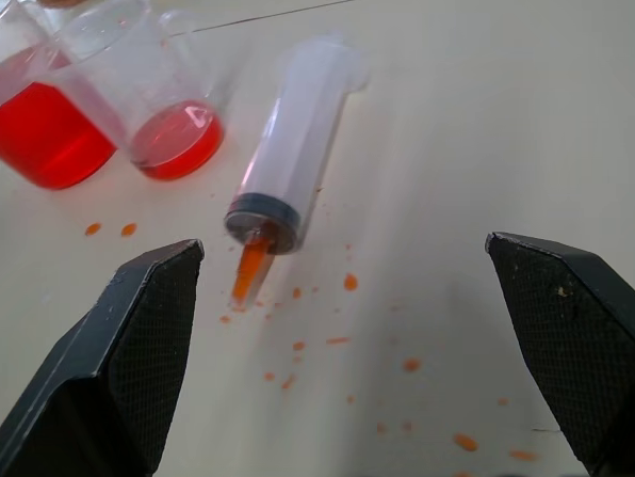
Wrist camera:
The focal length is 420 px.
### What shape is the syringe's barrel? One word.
Cylindrical

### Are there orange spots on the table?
Yes, orange spots are scattered across the table.

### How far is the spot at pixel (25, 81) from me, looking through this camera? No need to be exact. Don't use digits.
two hundred sixty-five millimetres

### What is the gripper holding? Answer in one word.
Nothing

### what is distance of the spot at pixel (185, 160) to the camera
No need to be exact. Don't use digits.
two hundred sixty-five millimetres

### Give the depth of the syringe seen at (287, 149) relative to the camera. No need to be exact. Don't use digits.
two hundred sixteen millimetres

